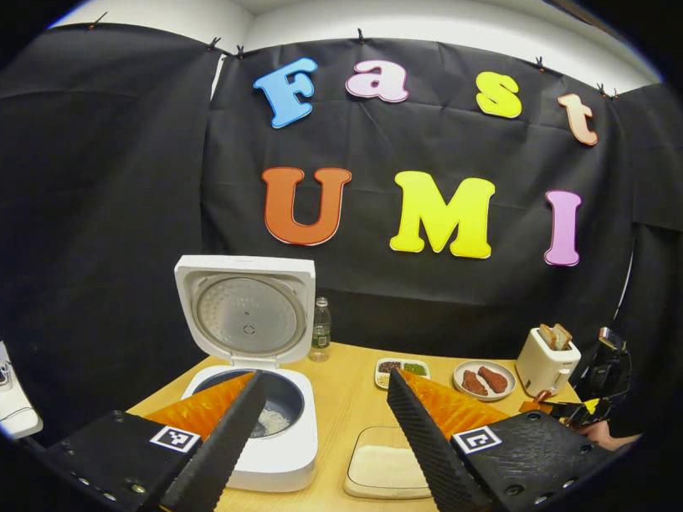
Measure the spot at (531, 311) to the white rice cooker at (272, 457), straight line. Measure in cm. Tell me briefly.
From the spot at (531, 311) to the white rice cooker at (272, 457) it is 98.7 cm.
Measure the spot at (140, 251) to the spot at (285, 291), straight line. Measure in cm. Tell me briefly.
From the spot at (140, 251) to the spot at (285, 291) it is 70.2 cm.
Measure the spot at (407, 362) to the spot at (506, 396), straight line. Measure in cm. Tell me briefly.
From the spot at (407, 362) to the spot at (506, 396) it is 34.7 cm.
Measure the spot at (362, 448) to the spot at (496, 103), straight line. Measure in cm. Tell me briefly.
From the spot at (362, 448) to the spot at (496, 103) it is 127.4 cm.
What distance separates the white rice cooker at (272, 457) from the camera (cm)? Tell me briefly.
The white rice cooker at (272, 457) appears at a camera distance of 25.6 cm.
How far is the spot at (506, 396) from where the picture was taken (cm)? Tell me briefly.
The distance between the lens and the spot at (506, 396) is 55.0 cm.
